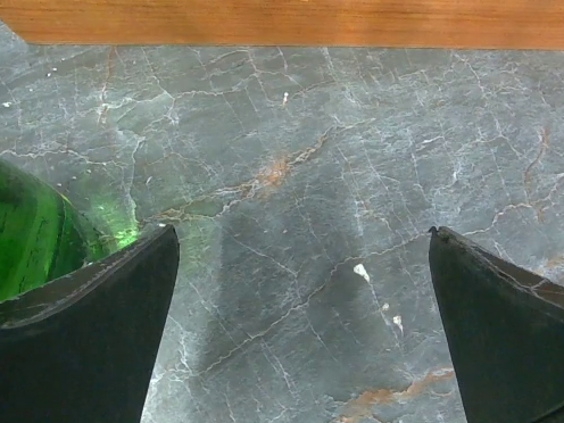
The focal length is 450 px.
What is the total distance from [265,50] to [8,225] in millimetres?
134

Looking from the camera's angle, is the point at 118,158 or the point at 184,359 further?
the point at 118,158

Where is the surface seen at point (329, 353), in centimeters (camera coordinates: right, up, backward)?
(1.9, -5.6, -17.6)

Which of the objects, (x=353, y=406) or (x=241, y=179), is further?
(x=241, y=179)

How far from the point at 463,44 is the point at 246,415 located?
18.8 centimetres

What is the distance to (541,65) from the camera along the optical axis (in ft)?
0.662

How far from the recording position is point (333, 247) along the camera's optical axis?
0.611 ft

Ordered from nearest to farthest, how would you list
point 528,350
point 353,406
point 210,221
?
1. point 528,350
2. point 353,406
3. point 210,221

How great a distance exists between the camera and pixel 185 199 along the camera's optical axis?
0.637ft

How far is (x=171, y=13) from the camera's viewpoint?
0.190 meters

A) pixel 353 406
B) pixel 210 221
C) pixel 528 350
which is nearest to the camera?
pixel 528 350

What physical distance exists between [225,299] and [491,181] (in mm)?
125

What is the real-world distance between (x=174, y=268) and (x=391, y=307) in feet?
0.287

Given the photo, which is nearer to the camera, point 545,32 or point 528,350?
point 528,350

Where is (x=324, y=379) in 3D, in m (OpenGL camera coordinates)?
(0.017, -0.065, -0.174)

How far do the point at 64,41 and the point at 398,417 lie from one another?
0.223 meters

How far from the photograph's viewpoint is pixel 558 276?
0.586ft

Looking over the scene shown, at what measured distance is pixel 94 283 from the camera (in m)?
0.098

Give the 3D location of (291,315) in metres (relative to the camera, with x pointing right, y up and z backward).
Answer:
(0.004, -0.042, -0.181)

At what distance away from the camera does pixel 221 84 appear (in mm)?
207

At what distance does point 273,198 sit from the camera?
19.3 centimetres

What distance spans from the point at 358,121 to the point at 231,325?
0.104 metres

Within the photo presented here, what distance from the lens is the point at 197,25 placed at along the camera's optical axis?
0.651 ft
